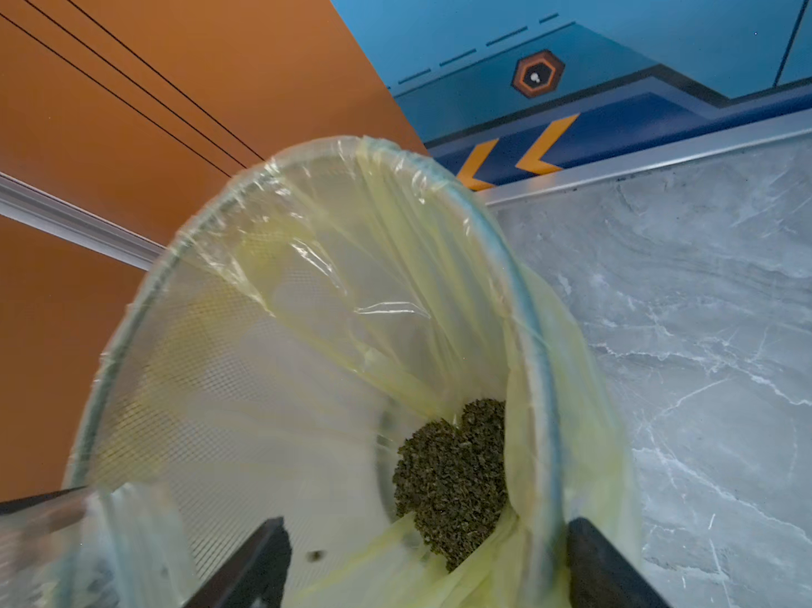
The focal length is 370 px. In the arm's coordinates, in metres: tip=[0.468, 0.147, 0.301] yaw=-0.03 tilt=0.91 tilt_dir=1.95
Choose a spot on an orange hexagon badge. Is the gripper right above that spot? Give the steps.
Orange hexagon badge: pixel (536, 73)
Spot straight below the gripper: (575, 492)
Offset right in the image ≈ 0.022 m (as if seen from straight overhead; perspective puts the point's pixel left of the landing spot)
Offset up in the image ≈ 0.334 m
Image right, in the arm's axes = (cos(yaw), sin(yaw)) = (cos(-0.03), sin(-0.03)) = (1.000, -0.030)
Image up, in the arm's axes = (-sin(yaw), cos(yaw)) = (0.030, 1.000)
Move = offset right · image right + offset up · image up = 0.022 · (1.000, -0.030) + 0.334 · (0.030, 1.000) = (0.032, 0.333) m
Target = tip + move = (0.468, 0.147) + (0.032, 0.333) = (0.500, 0.480) m
Length of the move = √(0.032² + 0.333²) = 0.335 m
Lined up (within 0.02 m)? 0.335 ≥ 0.02, so no
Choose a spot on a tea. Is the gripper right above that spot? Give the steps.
Tea: pixel (451, 480)
Spot straight below the gripper: (575, 492)
Offset right in the image ≈ -0.090 m
Offset up in the image ≈ 0.009 m
Image right, in the arm's axes = (cos(yaw), sin(yaw)) = (cos(-0.03), sin(-0.03)) = (1.000, -0.030)
Image up, in the arm's axes = (-sin(yaw), cos(yaw)) = (0.030, 1.000)
Move = offset right · image right + offset up · image up = -0.090 · (1.000, -0.030) + 0.009 · (0.030, 1.000) = (-0.090, 0.012) m
Target = tip + move = (0.468, 0.147) + (-0.090, 0.012) = (0.378, 0.159) m
Length of the move = √((-0.090)² + 0.012²) = 0.091 m
Lined up (within 0.02 m)? 0.091 ≥ 0.02, so no
